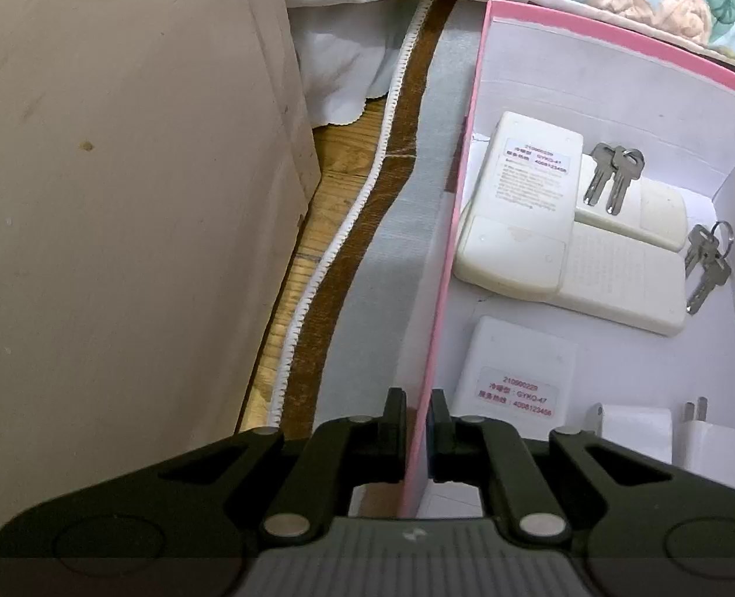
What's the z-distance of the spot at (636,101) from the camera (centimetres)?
It's roughly 21 centimetres from the lens.
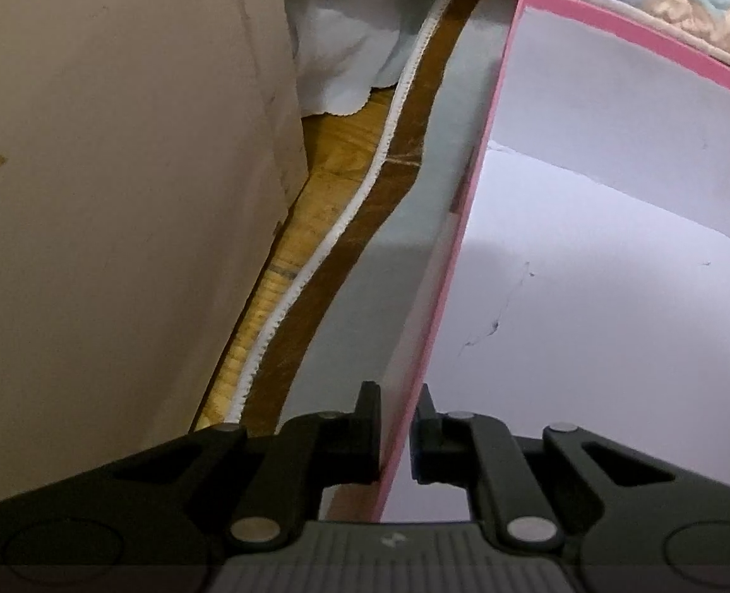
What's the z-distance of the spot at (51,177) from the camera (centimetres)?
It's roughly 9 centimetres from the lens.
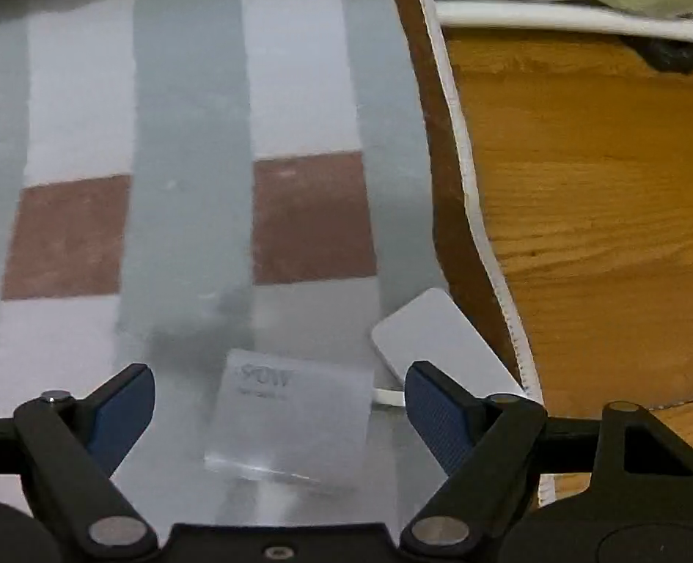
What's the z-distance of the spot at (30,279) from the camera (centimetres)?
It's roughly 24 centimetres from the lens.
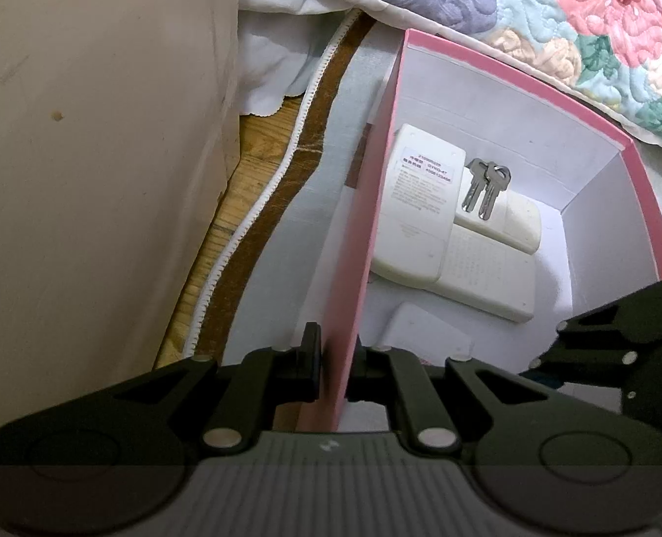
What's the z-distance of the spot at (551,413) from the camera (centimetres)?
It's roughly 6 centimetres from the lens.
